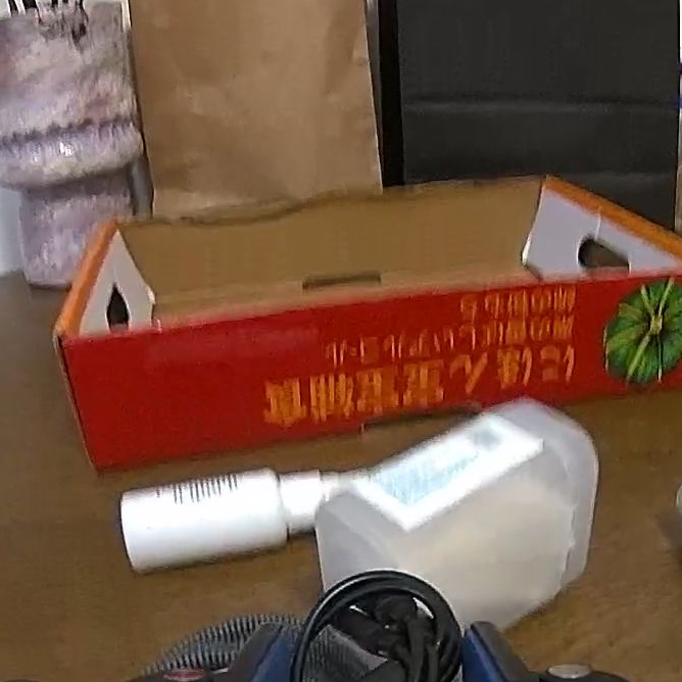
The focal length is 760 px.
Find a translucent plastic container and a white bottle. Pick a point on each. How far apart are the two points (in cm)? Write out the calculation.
Translucent plastic container: pixel (466, 528), depth ~ 21.4 cm
White bottle: pixel (200, 518), depth ~ 27.6 cm
Gap across the image ~ 9.0 cm
Depth gap = 27.6 - 21.4 = 6.2 cm
Total distance = sqrt(gap across the image**2 + depth gap**2) = sqrt(9.0**2 + 6.2**2) = 10.9 cm
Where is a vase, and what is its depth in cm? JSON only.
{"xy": [62, 130], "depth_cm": 52.8}
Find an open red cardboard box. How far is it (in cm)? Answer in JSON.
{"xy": [384, 375], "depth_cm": 35.3}
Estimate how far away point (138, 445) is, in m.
0.343
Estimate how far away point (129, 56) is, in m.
0.579
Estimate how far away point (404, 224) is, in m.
0.547
